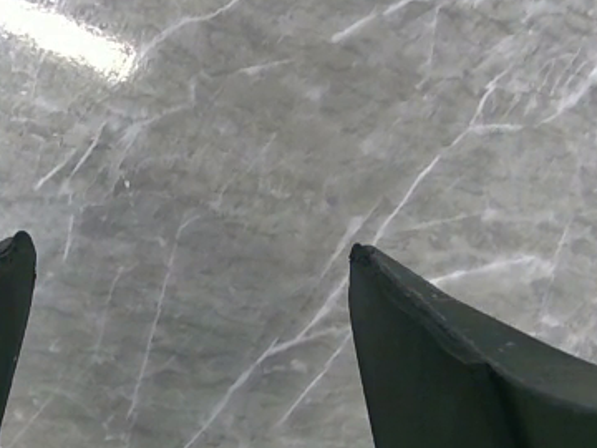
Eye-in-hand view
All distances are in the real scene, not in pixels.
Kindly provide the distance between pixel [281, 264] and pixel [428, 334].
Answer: Roughly 213 millimetres in a straight line.
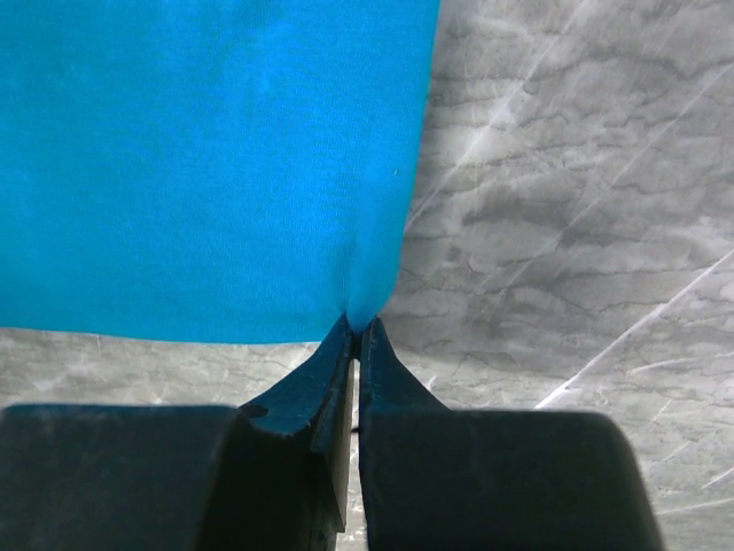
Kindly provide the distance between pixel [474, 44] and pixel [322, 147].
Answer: Roughly 44 millimetres in a straight line.
